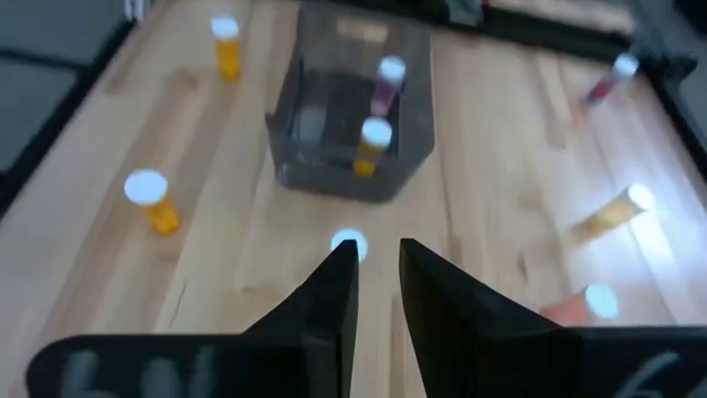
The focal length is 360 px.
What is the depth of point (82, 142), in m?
0.331
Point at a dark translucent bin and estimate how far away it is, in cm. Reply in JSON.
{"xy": [347, 37], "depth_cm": 40.7}
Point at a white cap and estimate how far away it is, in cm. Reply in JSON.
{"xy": [146, 186], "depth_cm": 25.3}
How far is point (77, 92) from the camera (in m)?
0.360
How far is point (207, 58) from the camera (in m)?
0.420
